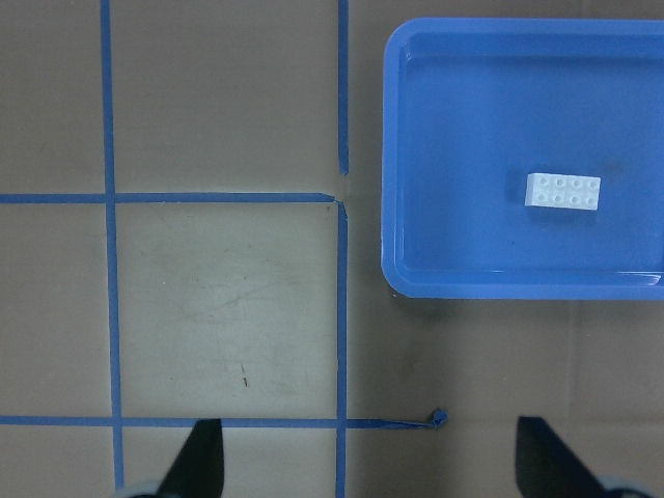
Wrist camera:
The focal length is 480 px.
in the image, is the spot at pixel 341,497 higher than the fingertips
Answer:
no
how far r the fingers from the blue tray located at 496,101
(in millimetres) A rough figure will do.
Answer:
412
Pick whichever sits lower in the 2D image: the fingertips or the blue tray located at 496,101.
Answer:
the fingertips
